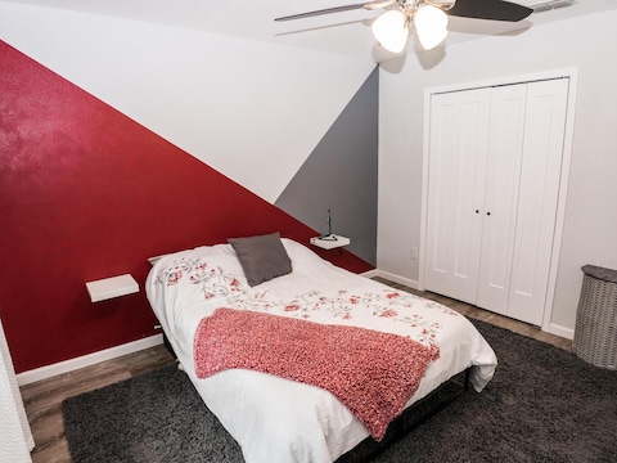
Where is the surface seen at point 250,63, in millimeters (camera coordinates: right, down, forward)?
(-471, -1349, 3106)

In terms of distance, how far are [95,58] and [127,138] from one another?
1.70 feet

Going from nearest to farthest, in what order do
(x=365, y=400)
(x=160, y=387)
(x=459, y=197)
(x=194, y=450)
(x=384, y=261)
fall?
(x=365, y=400)
(x=194, y=450)
(x=160, y=387)
(x=459, y=197)
(x=384, y=261)

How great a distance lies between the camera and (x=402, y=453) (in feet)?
6.26

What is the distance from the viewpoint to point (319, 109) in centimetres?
363

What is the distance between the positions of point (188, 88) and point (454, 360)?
2.54 m

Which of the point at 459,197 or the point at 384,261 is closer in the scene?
the point at 459,197

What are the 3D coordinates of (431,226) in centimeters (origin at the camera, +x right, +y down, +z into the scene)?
(121, -4, 382)

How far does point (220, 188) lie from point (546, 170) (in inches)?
101

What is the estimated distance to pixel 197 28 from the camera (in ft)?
9.15

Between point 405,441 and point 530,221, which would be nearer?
point 405,441

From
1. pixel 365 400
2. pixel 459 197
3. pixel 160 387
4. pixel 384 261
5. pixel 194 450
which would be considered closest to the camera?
pixel 365 400

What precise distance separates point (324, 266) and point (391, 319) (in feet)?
3.27

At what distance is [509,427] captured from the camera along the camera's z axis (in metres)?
2.06

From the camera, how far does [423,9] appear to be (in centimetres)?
156

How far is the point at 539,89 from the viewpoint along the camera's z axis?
2918 millimetres

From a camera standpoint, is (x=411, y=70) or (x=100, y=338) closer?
(x=100, y=338)

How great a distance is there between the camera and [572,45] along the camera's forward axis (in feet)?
8.89

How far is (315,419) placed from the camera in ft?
4.92

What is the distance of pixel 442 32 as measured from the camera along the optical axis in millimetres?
1651

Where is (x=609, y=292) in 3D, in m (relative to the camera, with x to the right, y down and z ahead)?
(1.97, 0.40, 2.54)

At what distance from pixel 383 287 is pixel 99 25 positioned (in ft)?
8.23

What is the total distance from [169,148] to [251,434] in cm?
210
